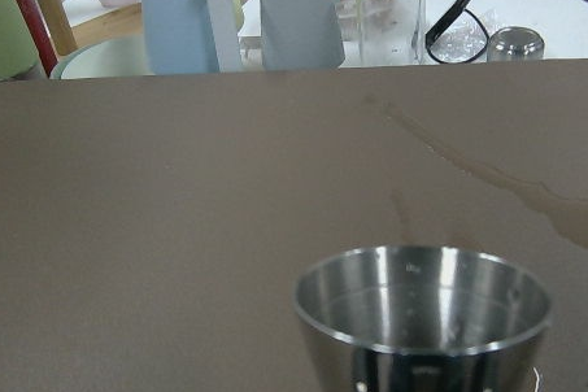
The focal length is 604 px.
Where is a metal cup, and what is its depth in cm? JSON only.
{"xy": [425, 356], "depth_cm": 16.3}
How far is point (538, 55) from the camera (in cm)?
60.6
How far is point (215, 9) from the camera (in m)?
0.48
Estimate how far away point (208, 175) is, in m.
0.37
